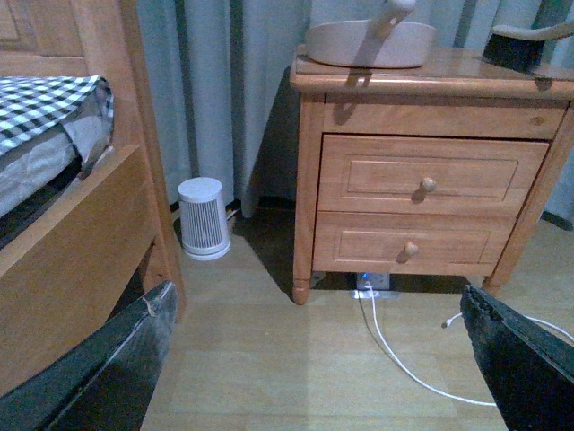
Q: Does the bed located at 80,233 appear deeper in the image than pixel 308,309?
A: No
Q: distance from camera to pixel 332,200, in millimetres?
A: About 668 mm.
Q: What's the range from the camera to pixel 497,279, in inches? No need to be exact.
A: Approximately 29 in.
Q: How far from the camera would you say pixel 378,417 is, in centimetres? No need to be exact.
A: It's roughly 60 cm from the lens.
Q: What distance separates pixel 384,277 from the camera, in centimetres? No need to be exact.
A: The camera is 89 cm from pixel 384,277.
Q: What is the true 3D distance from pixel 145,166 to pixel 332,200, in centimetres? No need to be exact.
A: 33 cm or so.
